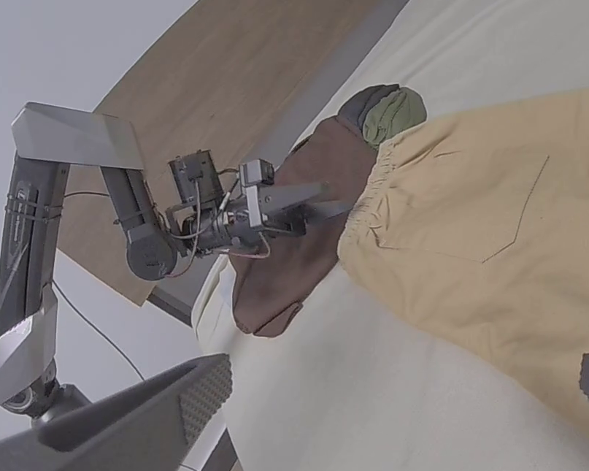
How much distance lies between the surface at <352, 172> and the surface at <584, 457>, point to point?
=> 46.6 cm.
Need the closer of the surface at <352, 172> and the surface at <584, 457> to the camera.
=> The surface at <584, 457>.
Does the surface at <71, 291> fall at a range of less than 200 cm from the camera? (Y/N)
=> Y.
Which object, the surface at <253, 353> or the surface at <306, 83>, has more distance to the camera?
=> The surface at <306, 83>.
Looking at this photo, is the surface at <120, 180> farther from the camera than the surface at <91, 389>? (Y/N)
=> N.
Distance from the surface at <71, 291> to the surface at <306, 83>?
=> 87.6 cm.
